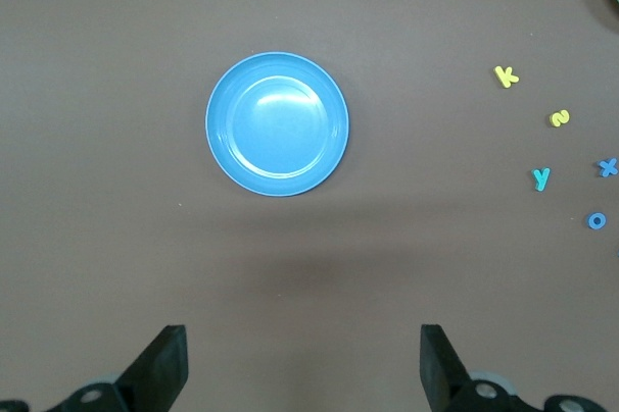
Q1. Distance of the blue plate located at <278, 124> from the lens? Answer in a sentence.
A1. The z-distance from the camera to the blue plate located at <278, 124> is 0.565 m.

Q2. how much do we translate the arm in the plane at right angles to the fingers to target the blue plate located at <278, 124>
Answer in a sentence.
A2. Getting the TCP in line with the blue plate located at <278, 124> takes 0.064 m left and 0.111 m up.

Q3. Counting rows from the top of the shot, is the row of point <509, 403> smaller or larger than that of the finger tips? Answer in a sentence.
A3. The row number is larger for point <509, 403>.

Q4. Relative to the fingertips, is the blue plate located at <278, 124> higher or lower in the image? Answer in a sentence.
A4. The blue plate located at <278, 124> is higher in the image.

